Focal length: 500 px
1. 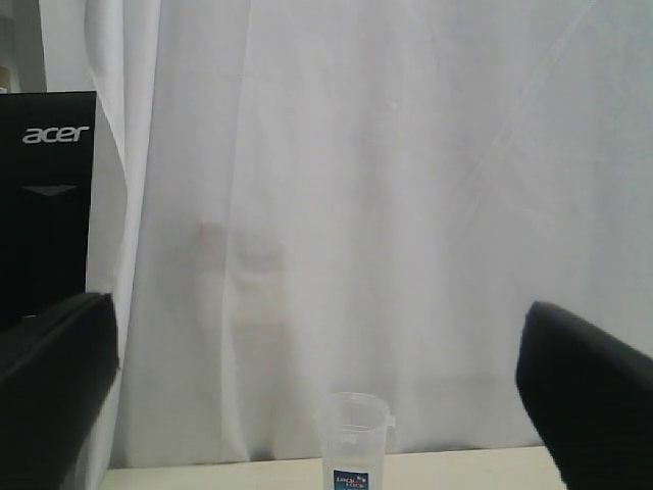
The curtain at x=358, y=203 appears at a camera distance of 68.9 centimeters.
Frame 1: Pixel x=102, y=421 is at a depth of 66.6 centimeters.
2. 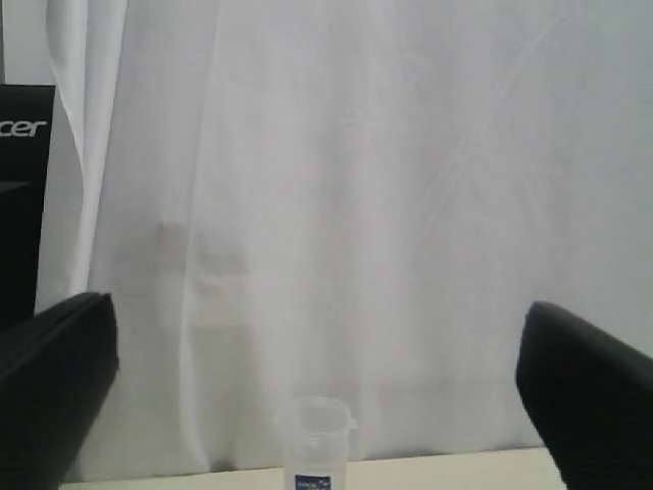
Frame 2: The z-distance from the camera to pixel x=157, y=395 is 68.4 centimeters.
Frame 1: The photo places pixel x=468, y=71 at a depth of 68.0 centimeters.
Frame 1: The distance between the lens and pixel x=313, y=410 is 73.0 centimeters.
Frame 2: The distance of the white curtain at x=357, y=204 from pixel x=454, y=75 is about 22.4 centimeters.
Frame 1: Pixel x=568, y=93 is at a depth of 69.2 centimeters.
